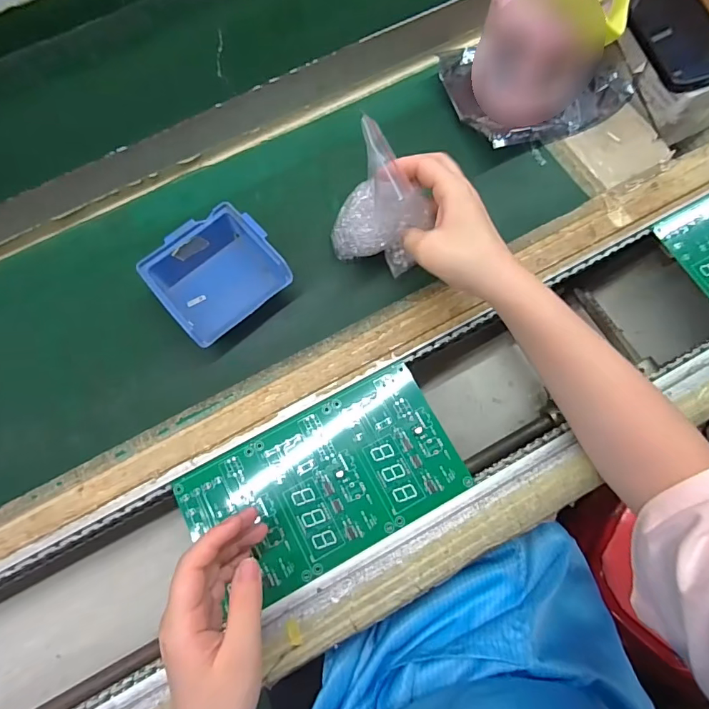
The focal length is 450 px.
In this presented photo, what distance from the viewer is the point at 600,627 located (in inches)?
18.57

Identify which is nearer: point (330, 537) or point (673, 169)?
point (330, 537)

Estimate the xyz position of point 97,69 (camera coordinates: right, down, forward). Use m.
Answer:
(-0.902, -1.000, 1.586)

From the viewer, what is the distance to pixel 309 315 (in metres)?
0.43

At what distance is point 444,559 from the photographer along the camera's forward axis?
0.36 meters

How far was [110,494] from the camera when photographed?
0.38 metres

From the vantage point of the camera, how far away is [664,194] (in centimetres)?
44.5

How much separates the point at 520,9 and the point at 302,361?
34.3cm

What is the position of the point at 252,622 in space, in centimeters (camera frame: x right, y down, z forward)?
(-6.4, 16.8, 28.3)

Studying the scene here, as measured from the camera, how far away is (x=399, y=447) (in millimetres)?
395

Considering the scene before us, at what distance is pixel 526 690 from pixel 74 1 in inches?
80.32

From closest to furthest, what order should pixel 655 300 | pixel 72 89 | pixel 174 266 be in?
pixel 174 266
pixel 655 300
pixel 72 89

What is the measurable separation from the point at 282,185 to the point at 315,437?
0.26 m

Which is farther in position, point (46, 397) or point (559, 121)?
point (559, 121)

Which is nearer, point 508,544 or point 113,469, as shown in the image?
point 113,469

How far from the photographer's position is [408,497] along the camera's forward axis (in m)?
0.38

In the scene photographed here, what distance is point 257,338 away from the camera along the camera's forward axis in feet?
1.39

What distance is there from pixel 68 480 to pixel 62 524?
35 mm

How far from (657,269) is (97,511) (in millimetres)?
634

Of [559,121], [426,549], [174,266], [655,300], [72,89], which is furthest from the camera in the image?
[72,89]

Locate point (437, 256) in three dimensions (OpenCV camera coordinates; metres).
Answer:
(0.063, -0.073, 0.340)

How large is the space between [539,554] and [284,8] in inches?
75.05

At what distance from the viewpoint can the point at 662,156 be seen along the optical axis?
45.3 cm
